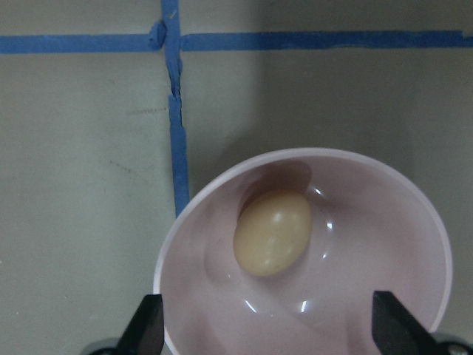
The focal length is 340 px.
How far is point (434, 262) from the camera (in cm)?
18.4
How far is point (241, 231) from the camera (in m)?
0.20
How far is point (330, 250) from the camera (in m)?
0.23
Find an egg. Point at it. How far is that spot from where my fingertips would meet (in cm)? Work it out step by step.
Where the fingertips would meet: at (265, 301), depth: about 16.0 cm
Egg: at (271, 237), depth: about 19.4 cm
Ahead = object depth - fingertip depth = 19.4 - 16.0 = 3.4 cm
Right of the fingertips: about 0.6 cm
Down from the fingertips: about -2.4 cm
Straight-line distance = sqrt(ahead^2 + right^2 + down^2) = sqrt(3.4^2 + 0.6^2 + (-2.4)^2) = 4.2 cm
